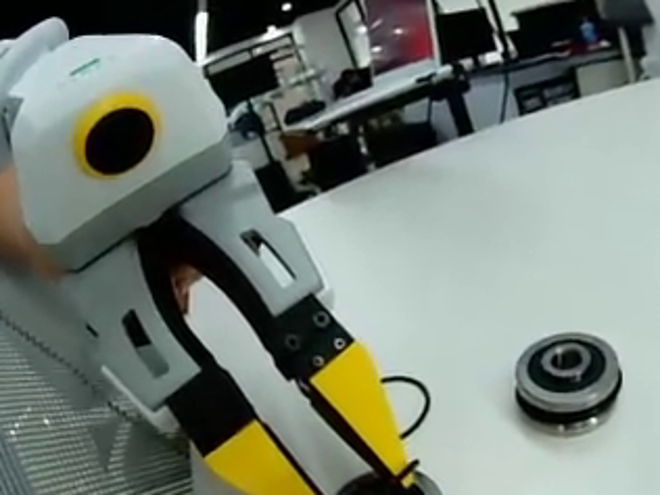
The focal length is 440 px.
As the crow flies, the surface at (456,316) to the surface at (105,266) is 18.0 cm.
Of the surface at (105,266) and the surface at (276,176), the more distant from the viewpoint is the surface at (276,176).
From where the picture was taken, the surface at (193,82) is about 13.0 cm away.
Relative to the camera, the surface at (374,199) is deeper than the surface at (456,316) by 28.1 cm.
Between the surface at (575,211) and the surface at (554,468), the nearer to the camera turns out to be the surface at (554,468).
